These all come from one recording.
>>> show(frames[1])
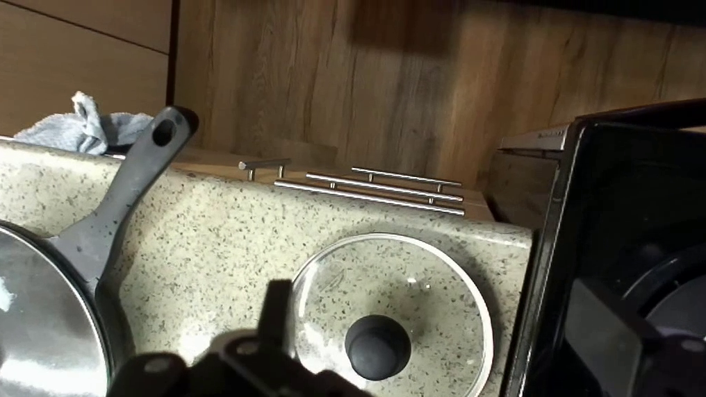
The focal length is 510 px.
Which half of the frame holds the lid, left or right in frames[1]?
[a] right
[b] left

[b]

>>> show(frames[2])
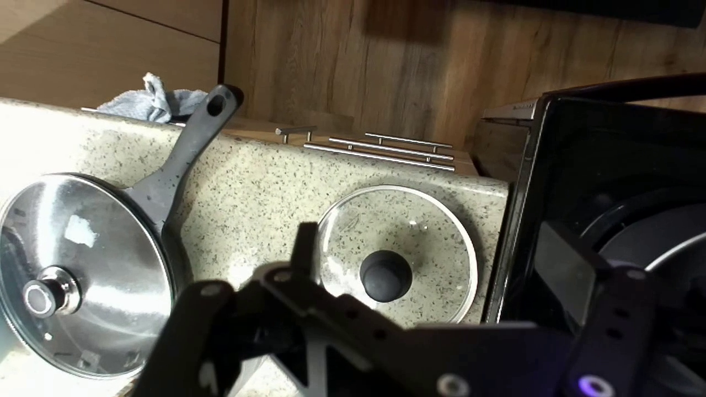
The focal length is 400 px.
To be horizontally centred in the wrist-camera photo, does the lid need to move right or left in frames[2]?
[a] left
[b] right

[b]

